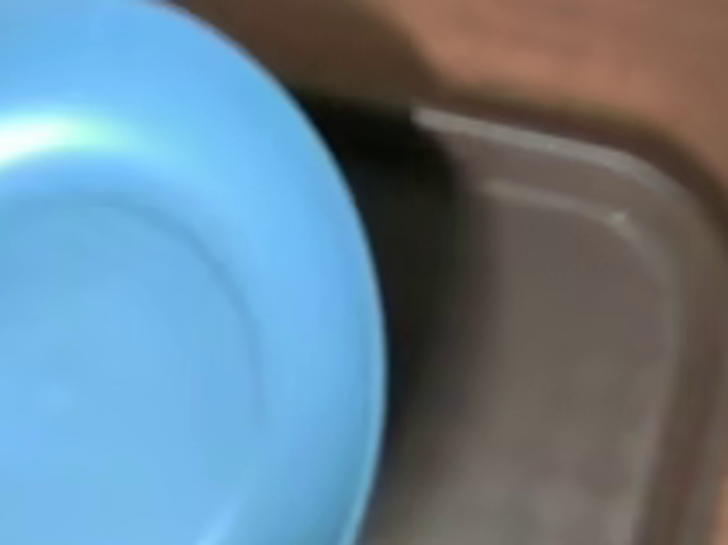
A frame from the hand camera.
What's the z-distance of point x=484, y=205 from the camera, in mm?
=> 296mm
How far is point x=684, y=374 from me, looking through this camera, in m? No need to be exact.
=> 0.28m
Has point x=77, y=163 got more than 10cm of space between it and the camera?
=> yes
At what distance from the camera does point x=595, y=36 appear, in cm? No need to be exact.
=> 30cm
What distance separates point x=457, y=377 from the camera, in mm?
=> 289mm
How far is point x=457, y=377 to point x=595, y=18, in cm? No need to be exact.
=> 10cm
